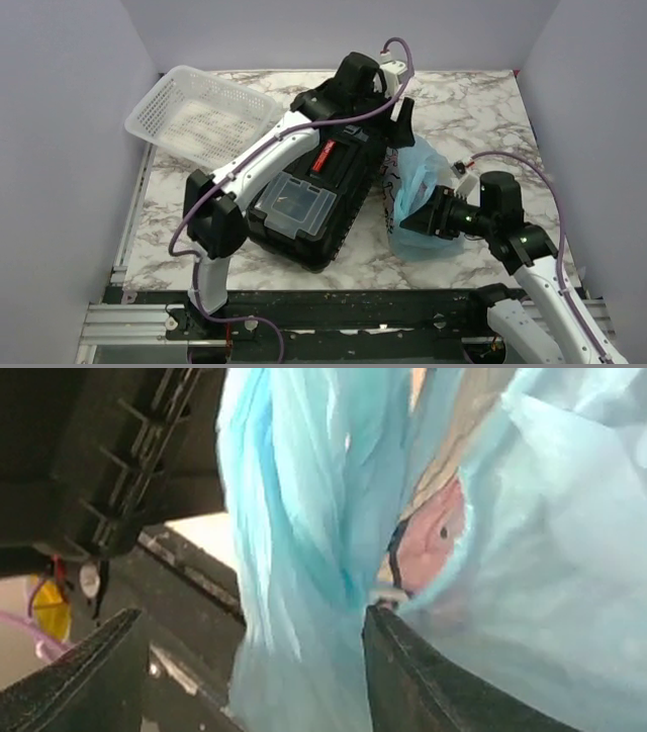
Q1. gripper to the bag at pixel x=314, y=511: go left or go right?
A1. right

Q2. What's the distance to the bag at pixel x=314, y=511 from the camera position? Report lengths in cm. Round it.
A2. around 14 centimetres

